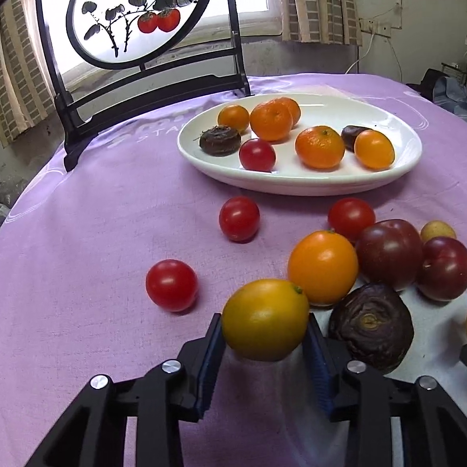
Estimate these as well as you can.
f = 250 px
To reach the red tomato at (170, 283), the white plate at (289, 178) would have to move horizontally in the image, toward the left.
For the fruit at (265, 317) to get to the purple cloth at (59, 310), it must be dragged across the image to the left.
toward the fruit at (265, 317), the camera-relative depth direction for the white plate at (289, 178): closer
